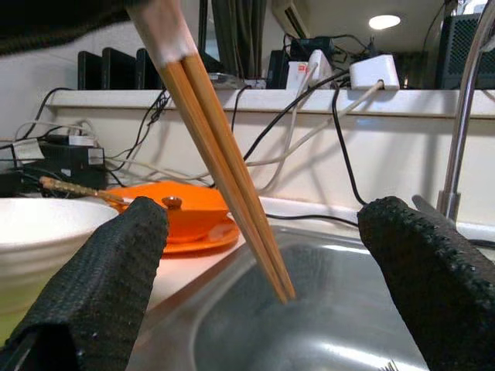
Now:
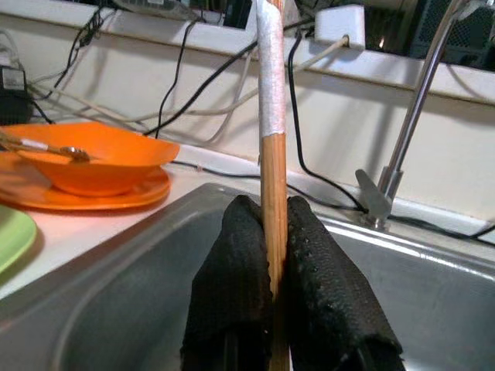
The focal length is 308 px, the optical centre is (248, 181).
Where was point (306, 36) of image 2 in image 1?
[341, 86]
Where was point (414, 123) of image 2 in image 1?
[462, 146]
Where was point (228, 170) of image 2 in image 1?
[286, 213]
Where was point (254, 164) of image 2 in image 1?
[310, 204]
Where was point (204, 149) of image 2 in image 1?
[260, 196]
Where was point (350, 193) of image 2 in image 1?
hidden
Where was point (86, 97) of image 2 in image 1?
[152, 163]
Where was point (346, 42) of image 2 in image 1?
[382, 86]
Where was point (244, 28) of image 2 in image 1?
[285, 88]
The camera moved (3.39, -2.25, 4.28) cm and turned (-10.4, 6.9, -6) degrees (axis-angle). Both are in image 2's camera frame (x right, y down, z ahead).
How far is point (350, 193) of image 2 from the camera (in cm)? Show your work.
Same point in image 1: hidden, so can't triangulate
Estimated depth: about 49.4 cm
